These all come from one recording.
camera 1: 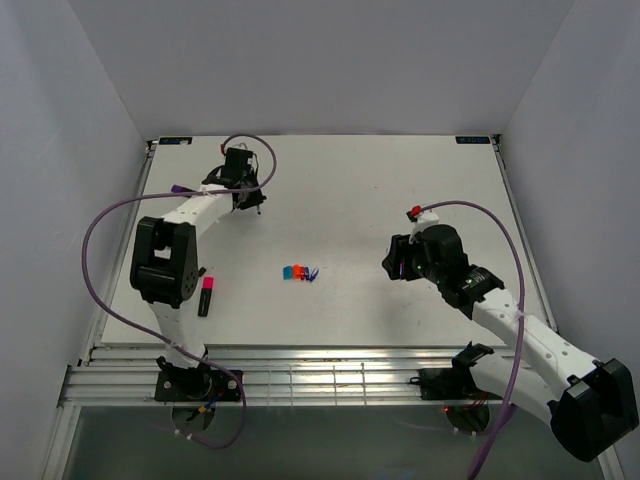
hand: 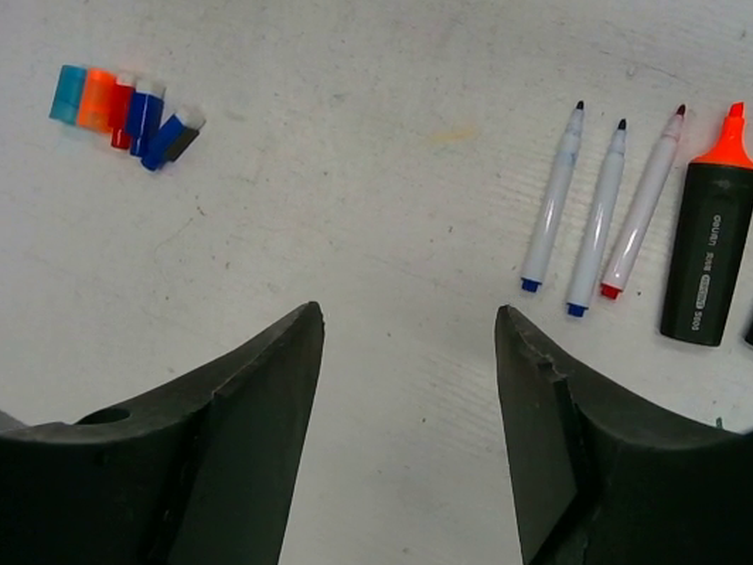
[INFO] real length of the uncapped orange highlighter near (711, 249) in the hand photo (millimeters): 100
